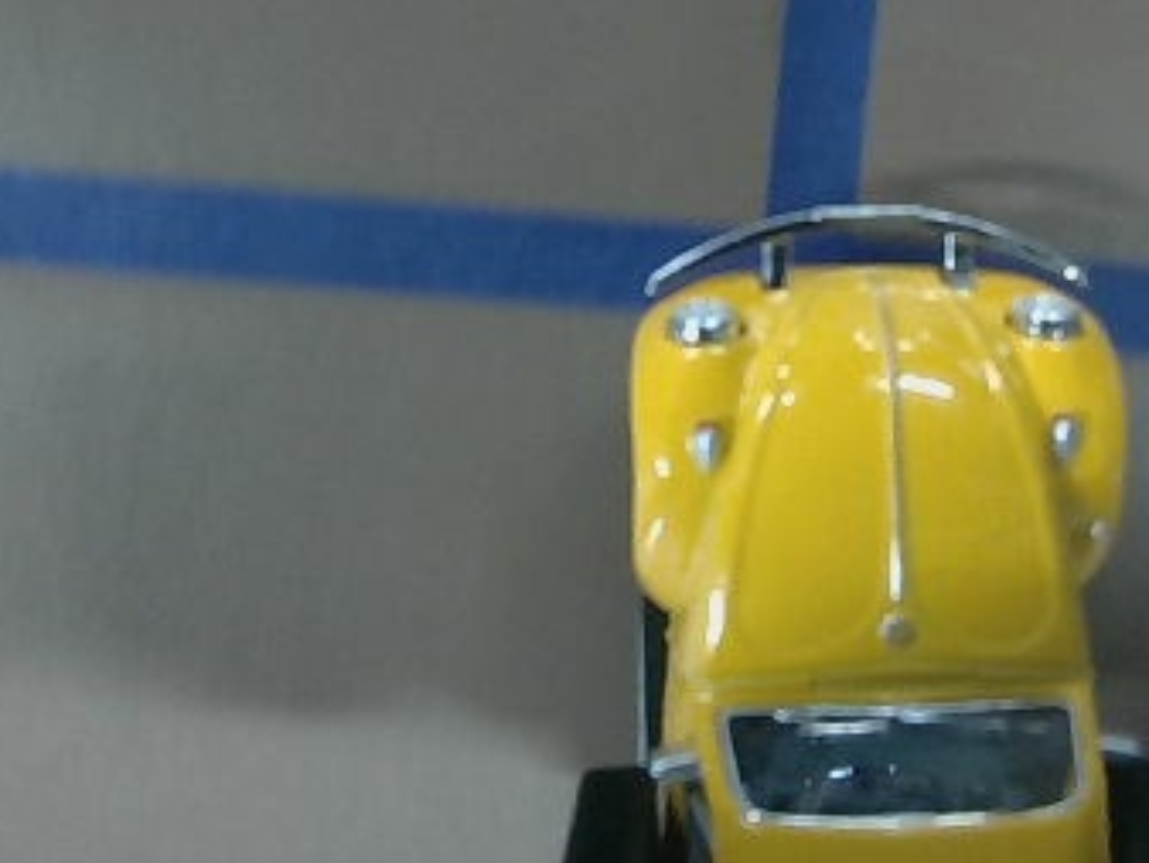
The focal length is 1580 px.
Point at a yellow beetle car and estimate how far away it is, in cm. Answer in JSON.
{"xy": [881, 448], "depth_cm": 14.2}
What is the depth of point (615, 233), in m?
0.175
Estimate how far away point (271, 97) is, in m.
0.172
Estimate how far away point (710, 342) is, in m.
0.147
